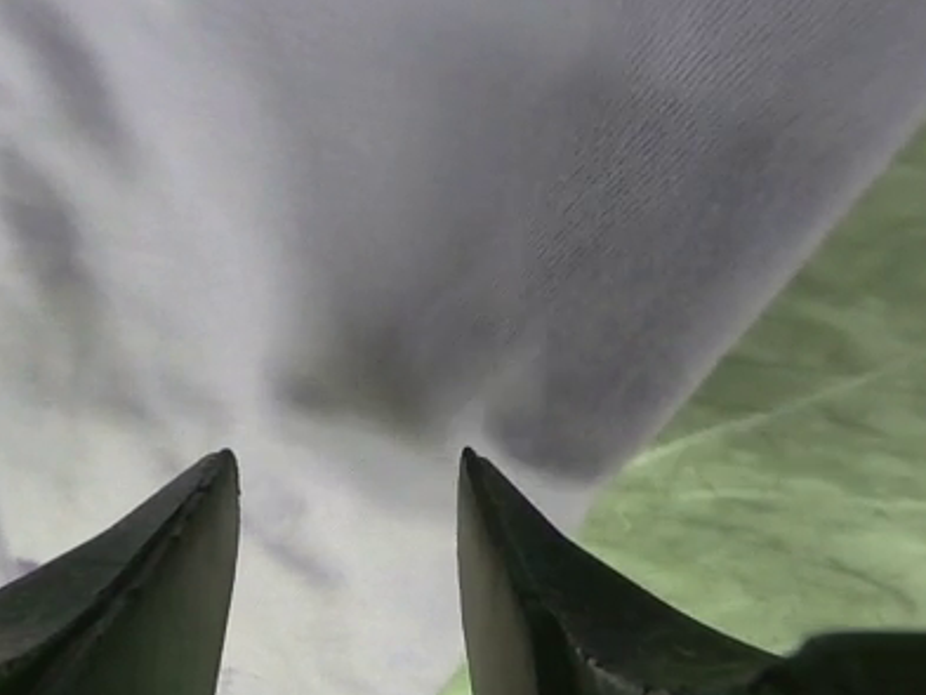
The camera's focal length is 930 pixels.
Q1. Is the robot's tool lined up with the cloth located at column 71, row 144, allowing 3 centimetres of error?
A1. No.

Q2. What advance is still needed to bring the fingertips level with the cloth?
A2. About 1.6 centimetres.

